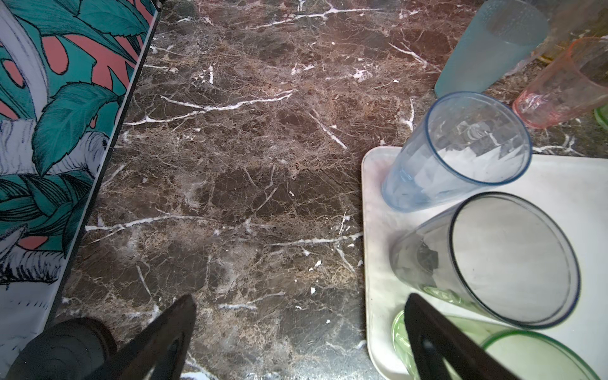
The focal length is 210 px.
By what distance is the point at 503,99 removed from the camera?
36.2 centimetres

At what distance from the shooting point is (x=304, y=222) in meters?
0.30

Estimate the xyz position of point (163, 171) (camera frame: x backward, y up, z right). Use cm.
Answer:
(-32.6, 1.7, -20.4)

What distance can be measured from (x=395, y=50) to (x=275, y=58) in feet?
0.73

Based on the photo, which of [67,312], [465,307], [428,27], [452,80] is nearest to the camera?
[465,307]

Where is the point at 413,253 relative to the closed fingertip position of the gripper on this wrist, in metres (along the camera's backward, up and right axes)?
(-0.110, -0.011, 0.112)

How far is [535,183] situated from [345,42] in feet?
1.21

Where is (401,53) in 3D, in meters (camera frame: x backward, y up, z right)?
(-0.397, 0.227, 0.194)

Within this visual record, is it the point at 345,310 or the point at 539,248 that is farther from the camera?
the point at 345,310

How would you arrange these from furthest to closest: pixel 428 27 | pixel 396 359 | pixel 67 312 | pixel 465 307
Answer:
pixel 428 27
pixel 67 312
pixel 396 359
pixel 465 307

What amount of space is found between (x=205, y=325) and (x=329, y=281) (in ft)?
0.52

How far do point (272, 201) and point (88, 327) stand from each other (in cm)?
25.4

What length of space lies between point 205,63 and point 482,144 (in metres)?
0.43

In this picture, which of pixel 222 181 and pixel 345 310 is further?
pixel 222 181

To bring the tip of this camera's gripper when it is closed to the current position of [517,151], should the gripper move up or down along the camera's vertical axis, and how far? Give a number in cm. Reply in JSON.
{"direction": "up", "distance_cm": 7.6}

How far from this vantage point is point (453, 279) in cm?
14.8

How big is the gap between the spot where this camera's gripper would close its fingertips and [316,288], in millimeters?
192

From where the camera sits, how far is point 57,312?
266mm

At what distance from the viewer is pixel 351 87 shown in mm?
372

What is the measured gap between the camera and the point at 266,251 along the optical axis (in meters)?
0.29

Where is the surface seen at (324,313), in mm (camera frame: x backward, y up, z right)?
(-261, -148, 32)

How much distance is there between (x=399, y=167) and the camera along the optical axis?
0.23m

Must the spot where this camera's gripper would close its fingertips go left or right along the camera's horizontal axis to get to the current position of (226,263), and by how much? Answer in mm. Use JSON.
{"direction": "left", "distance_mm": 93}

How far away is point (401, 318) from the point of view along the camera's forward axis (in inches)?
9.91

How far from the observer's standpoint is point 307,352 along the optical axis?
0.813 ft

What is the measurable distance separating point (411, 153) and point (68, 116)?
0.48 meters
